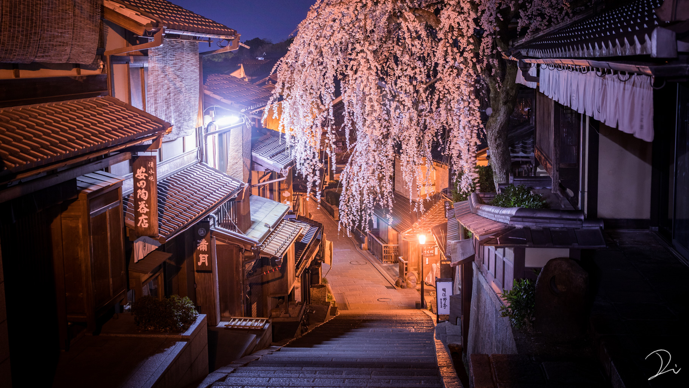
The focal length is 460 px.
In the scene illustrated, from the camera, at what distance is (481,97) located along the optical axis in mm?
16578

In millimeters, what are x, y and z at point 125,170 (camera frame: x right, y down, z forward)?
(-5223, -550, 10992)

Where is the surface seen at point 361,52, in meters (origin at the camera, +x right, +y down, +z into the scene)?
(0.31, -2.63, 8.59)

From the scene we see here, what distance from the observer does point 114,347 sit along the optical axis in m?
8.83

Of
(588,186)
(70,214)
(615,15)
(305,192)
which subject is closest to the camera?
(615,15)

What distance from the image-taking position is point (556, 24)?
1035cm

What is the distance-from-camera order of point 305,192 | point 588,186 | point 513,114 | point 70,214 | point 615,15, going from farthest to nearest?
point 305,192 → point 513,114 → point 588,186 → point 70,214 → point 615,15

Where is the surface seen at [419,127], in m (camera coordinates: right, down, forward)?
(1.56, -1.38, 9.56)

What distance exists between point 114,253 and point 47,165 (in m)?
3.53

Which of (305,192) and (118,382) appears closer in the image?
(118,382)

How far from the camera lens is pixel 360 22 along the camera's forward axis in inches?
336

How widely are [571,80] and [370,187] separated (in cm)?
437

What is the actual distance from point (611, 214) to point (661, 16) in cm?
709

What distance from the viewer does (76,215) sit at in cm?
825

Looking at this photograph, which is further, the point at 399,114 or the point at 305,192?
the point at 305,192

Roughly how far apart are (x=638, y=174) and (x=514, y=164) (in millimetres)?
8950

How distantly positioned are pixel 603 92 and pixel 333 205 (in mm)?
41511

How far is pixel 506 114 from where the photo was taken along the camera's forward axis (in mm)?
10469

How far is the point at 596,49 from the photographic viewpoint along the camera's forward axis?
500 cm

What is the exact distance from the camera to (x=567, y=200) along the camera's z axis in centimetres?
1041

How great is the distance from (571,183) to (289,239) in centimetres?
1132

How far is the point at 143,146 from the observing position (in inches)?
383
